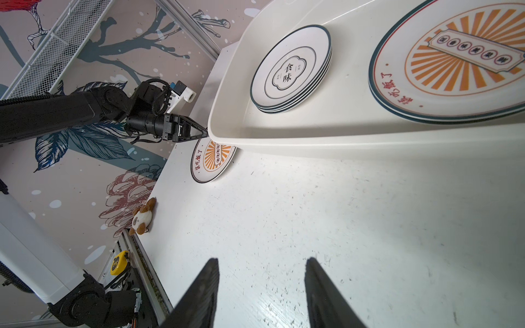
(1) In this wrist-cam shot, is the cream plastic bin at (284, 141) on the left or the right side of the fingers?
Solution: The answer is right.
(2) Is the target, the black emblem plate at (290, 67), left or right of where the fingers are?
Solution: right
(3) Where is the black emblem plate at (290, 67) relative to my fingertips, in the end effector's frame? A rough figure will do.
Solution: It's 6cm to the right, 8cm up and 35cm forward in the gripper's frame.
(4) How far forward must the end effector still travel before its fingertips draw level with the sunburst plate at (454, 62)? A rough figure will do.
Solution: Something like 17cm.
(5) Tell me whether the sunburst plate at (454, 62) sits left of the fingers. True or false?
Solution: False
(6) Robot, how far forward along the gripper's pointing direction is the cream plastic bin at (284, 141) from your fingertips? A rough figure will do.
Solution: Roughly 14cm.
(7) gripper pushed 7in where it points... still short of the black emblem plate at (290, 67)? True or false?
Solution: True
